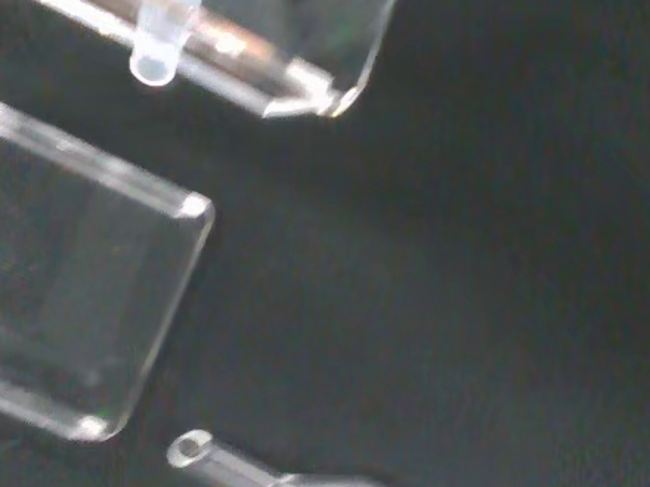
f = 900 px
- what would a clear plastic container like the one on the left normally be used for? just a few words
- holding or storing small items
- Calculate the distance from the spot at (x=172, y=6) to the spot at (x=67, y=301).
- around 7.3 inches
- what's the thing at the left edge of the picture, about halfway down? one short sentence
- it's a clear plastic box or tray with rounded corners.
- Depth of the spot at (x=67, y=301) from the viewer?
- around 12.4 inches
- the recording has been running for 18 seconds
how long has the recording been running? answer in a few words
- 18 seconds
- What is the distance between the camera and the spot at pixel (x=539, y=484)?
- around 14.3 inches
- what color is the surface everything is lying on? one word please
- black
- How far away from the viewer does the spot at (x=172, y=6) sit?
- around 6.1 inches
